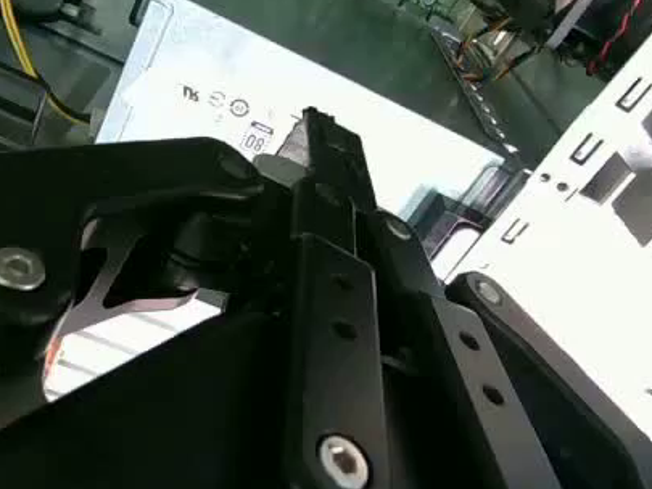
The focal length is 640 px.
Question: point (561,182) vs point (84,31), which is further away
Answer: Comparing point (84,31) and point (561,182), the more distant object is point (84,31).

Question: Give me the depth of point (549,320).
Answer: From the lens, point (549,320) is about 49.2 cm away.

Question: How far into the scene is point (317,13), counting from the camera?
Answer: Looking through the camera, point (317,13) is about 26.0 cm away.

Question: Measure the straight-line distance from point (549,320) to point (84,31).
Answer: Point (549,320) and point (84,31) sit about 38.0 cm from each other.

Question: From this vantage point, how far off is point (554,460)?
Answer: The camera is separated from point (554,460) by 10.6 cm.

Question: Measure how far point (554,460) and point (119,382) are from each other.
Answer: Going straight from point (554,460) to point (119,382) covers 7.0 cm.

